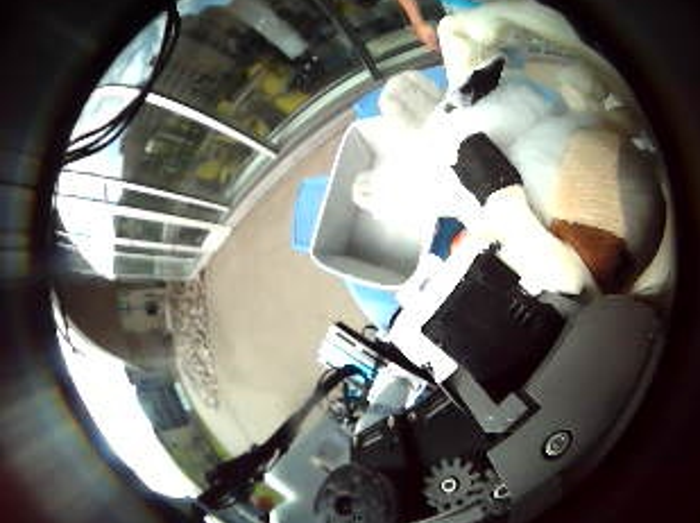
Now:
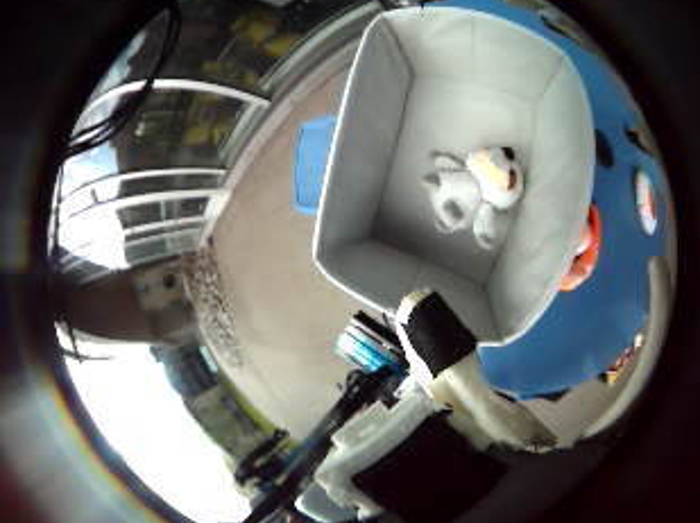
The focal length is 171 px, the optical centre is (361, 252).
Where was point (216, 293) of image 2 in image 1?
[200, 327]
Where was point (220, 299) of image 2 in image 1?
[204, 334]
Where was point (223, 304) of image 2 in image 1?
[205, 339]
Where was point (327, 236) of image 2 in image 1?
[318, 244]
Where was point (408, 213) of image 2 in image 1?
[367, 239]
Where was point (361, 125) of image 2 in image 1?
[339, 190]
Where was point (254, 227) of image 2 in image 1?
[249, 265]
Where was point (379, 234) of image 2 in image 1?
[350, 253]
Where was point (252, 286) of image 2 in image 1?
[239, 322]
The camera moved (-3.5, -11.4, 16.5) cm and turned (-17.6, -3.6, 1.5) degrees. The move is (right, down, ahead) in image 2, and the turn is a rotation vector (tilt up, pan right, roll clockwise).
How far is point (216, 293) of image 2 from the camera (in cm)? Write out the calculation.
In image 1: (200, 327)
Lens distortion: too large to triangulate
Depth by eye ≈ 336.8 cm
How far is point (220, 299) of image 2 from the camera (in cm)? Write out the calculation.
In image 1: (204, 334)
Lens distortion: too large to triangulate
Depth by eye ≈ 339.1 cm
